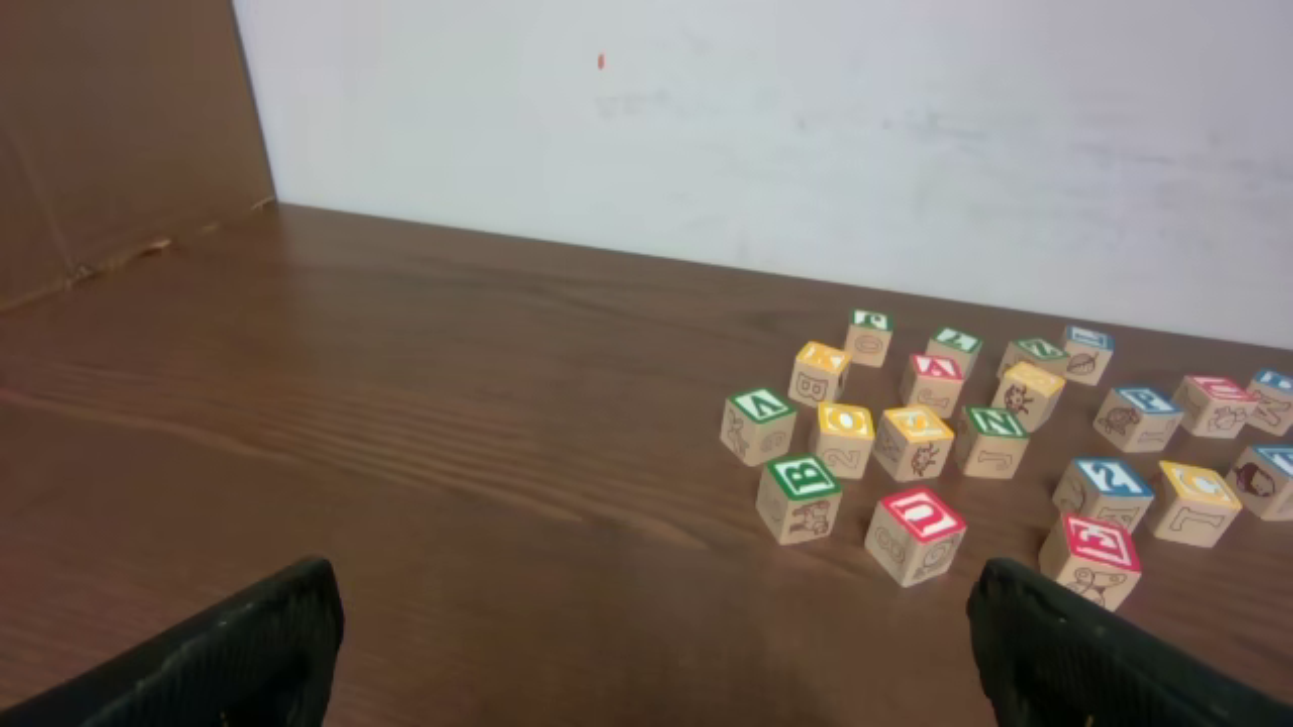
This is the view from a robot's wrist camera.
2 cm wide hole, the cube @ (918,526) pass or not
(1) No (2) Yes
(1) No
At what distance from the camera does the cube @ (918,526) appear?
(1) 7.6 cm (2) 3.8 cm (3) 15.1 cm (4) 30.0 cm
(4) 30.0 cm
